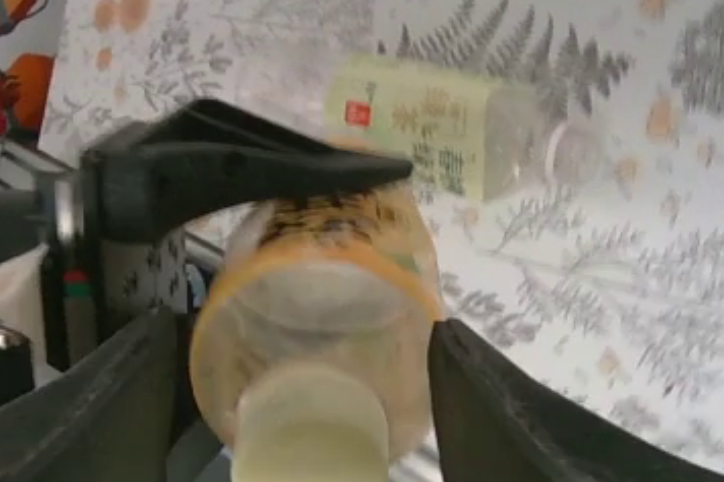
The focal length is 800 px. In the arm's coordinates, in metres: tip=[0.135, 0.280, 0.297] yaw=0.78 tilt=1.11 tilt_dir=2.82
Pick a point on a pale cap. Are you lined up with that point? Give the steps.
Pale cap: at (308, 448)
Spot straight below the gripper: (412, 324)
Gap right in the picture: about 0.002 m
Gap up in the picture: about -0.022 m
Picture right, in the arm's axes = (cos(yaw), sin(yaw)) = (cos(0.78), sin(0.78)) = (0.711, 0.703)
Picture up, in the arm's axes = (-sin(yaw), cos(yaw)) = (-0.703, 0.711)
Move = gap right * picture right + gap up * picture up = 0.002 * (0.711, 0.703) + (-0.022) * (-0.703, 0.711) = (0.017, -0.014) m
New position = tip + move = (0.135, 0.280) + (0.017, -0.014) = (0.152, 0.266) m
Length of the move = sqrt(0.017^2 + (-0.014)^2) = 0.022 m
Lined up (within 0.02 m)? 0.022 >= 0.02, so no
